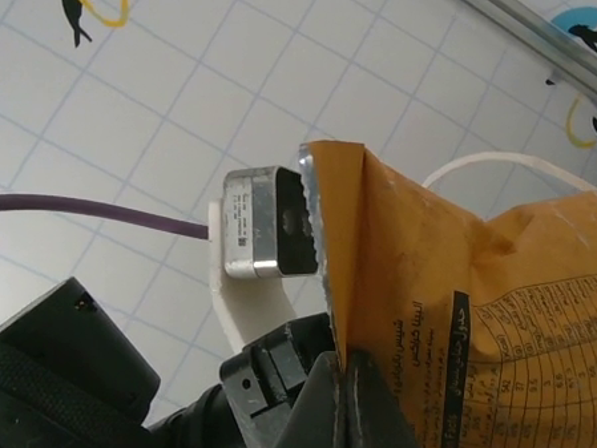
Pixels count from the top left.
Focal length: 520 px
I need the actual distance from the surface at 241,443 to the surface at 41,153, not the on-screen one. Report lengths in mm. Number only. 476
Estimate the distance from the camera to the surface at 180,176. Report lengths in mm. Number only. 591
For the log: distance between the surface at 380,274 and the surface at 121,197? Report lengths in mm. Number only. 525
Roughly how far is the surface at 55,408 from the surface at 180,176 in the actual scene? Report lengths in mm. Number only. 413
How far does the camera sit from the surface at 55,408? Report lengths in mm. Number only. 199
Depth reading at the surface at 241,443? Report lengths in mm. Number only. 196
